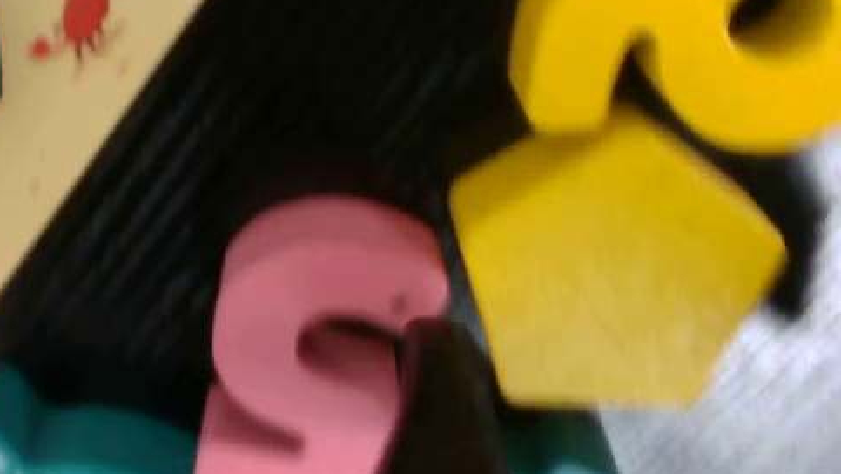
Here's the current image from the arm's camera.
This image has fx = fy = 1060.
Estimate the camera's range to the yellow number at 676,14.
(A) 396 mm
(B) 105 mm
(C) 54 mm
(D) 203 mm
(B) 105 mm
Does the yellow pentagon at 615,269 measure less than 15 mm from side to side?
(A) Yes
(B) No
(B) No
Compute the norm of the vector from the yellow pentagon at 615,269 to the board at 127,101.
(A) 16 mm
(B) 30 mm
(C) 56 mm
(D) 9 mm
(C) 56 mm
